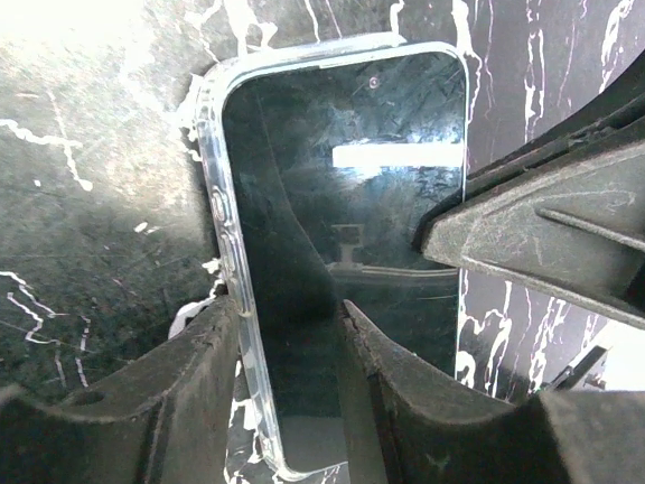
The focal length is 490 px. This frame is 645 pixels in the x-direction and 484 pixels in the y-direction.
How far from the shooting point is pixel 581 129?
157 millimetres

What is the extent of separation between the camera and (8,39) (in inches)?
3.61

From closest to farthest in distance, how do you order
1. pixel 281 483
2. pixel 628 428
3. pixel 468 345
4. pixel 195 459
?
pixel 628 428, pixel 195 459, pixel 281 483, pixel 468 345

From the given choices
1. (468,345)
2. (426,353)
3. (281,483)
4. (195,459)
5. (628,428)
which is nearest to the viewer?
(628,428)

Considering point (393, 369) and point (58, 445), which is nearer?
point (58, 445)

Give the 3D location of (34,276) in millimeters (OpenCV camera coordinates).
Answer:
(-66, 8, 107)

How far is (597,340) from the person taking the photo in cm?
46.4

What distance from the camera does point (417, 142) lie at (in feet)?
0.469

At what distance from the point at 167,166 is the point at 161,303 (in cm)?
3.8

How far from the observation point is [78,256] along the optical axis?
4.43 inches

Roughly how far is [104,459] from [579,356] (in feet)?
1.552

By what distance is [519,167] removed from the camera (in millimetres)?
156

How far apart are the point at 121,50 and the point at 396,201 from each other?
85mm

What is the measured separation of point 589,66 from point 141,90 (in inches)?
10.28

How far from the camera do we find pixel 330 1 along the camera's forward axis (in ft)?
0.472

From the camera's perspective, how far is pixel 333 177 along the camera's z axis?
13.8 cm

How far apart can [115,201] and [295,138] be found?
49 mm

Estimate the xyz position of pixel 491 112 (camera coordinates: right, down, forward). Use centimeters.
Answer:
(7.5, -5.8, 22.2)

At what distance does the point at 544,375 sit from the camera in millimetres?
387

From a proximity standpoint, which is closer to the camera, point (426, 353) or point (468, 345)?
point (426, 353)

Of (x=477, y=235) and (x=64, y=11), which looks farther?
(x=477, y=235)

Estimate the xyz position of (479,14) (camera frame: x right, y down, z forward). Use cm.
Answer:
(6.2, -9.0, 19.6)

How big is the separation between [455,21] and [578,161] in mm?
77
